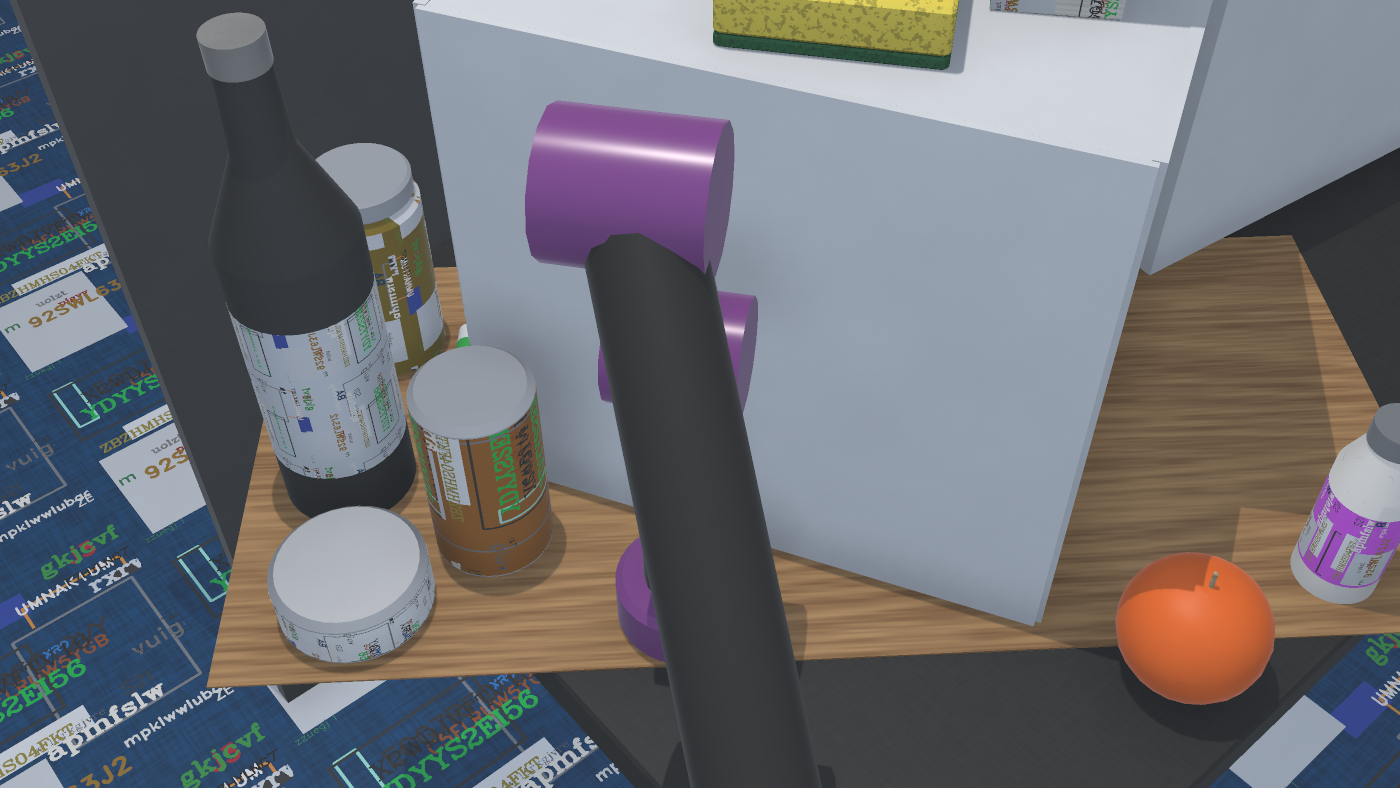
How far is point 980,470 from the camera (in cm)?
72.1

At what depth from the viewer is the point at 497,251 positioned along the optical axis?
741 millimetres

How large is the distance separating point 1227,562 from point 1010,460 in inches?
5.14

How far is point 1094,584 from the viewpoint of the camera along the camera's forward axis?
2.653ft

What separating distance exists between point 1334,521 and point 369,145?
0.57 m

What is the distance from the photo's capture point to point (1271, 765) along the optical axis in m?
1.50

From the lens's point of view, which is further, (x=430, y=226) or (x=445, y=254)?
(x=430, y=226)

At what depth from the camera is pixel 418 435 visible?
0.74 metres

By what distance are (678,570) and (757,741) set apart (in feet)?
0.20

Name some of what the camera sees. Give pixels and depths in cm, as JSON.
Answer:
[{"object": "can", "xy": [482, 459], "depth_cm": 74.0}]

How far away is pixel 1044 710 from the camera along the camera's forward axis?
2.477 ft

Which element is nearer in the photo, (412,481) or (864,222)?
(864,222)

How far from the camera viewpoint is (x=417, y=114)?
1228mm

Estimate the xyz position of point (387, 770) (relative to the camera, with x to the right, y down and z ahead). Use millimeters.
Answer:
(-321, 387, 1506)

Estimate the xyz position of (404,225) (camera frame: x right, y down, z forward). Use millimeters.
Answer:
(-170, -97, 846)

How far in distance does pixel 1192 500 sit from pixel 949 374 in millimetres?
247

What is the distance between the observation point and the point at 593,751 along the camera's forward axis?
1.52 metres

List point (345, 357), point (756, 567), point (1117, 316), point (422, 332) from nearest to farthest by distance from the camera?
point (756, 567) < point (1117, 316) < point (345, 357) < point (422, 332)
